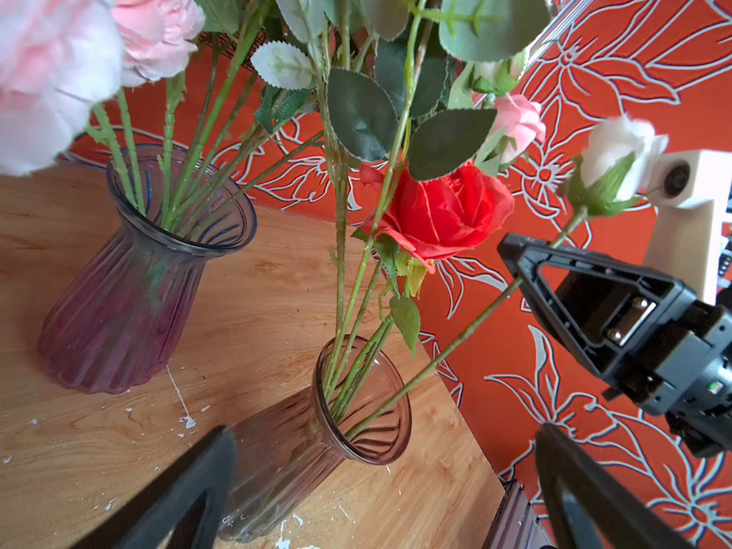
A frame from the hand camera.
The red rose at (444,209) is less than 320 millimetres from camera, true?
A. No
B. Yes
B

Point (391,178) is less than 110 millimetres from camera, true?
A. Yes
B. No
B

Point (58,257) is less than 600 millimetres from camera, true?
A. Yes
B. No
A

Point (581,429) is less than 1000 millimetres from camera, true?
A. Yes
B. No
A

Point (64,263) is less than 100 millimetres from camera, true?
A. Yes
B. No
B

